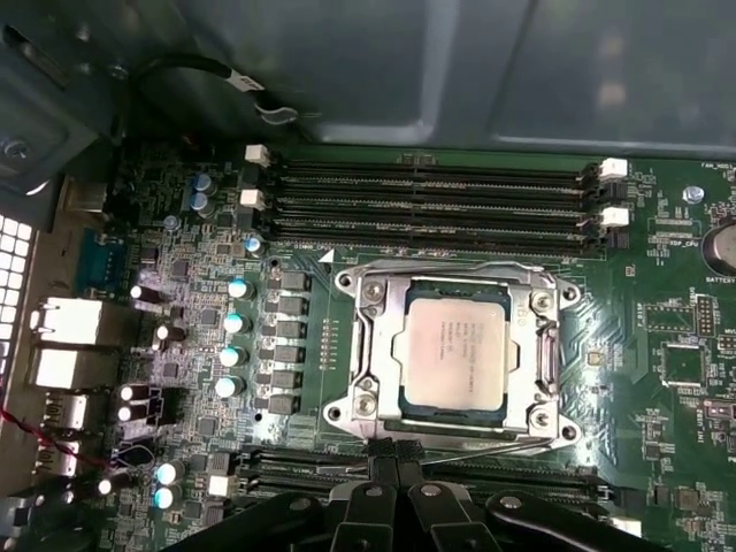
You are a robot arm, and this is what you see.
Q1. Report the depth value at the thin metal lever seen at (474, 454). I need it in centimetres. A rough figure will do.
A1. 18

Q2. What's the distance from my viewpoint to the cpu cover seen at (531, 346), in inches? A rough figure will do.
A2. 7

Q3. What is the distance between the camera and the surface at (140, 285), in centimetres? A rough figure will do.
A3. 19

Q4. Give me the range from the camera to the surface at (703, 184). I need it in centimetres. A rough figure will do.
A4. 19

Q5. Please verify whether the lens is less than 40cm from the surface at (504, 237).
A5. yes

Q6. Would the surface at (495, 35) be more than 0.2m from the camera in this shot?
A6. no

